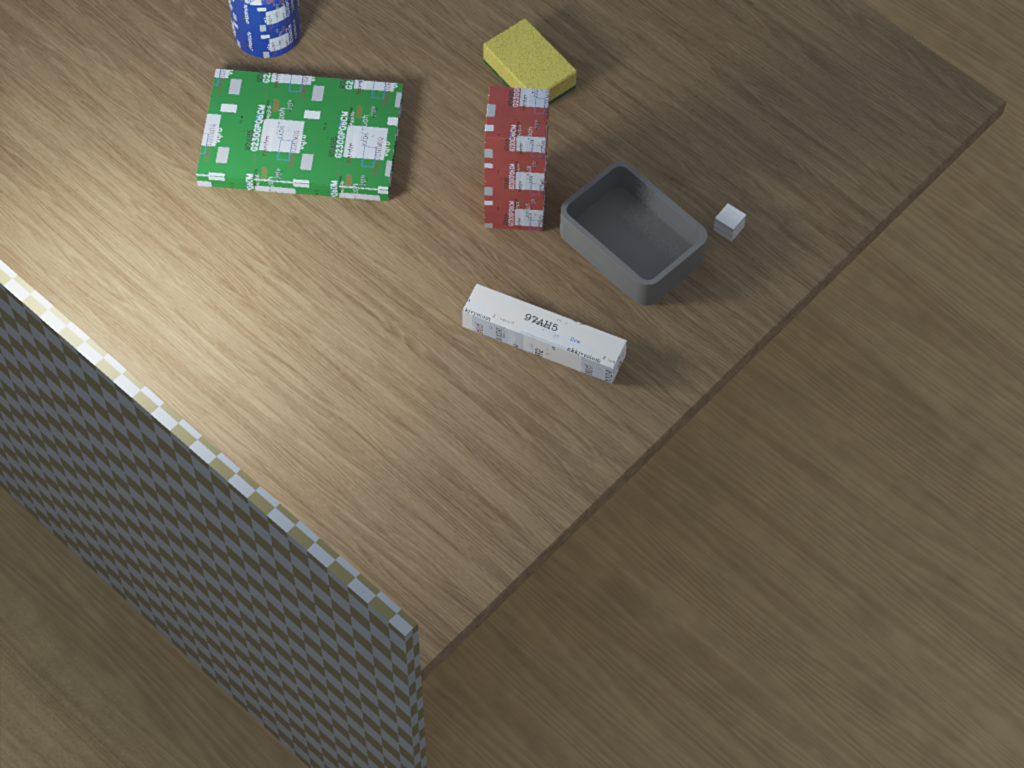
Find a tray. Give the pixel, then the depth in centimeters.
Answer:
(633, 233), 306.8 centimeters

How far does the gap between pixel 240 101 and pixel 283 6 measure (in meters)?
0.133

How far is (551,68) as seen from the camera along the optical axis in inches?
124.09

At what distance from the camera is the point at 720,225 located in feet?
10.024

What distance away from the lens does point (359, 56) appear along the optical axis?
3.205m

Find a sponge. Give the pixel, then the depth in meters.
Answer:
[529, 61], 3.157 meters

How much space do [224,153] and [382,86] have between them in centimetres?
22.4

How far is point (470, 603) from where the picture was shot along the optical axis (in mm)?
2818

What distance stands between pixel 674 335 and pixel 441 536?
1.290 ft

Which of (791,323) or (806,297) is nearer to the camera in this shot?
(806,297)

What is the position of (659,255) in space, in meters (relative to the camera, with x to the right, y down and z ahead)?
(0.184, -0.160, 3.052)

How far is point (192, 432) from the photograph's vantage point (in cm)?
273.5

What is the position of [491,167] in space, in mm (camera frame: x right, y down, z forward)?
(-25, -261, 2957)

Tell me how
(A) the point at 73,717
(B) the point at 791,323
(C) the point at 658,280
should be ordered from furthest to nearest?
1. (B) the point at 791,323
2. (A) the point at 73,717
3. (C) the point at 658,280

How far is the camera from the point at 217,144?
310.4cm

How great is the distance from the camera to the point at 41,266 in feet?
9.974

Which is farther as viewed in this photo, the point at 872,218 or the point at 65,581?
the point at 65,581

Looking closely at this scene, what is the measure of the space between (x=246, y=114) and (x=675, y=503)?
894 mm

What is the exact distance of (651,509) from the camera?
3566 millimetres
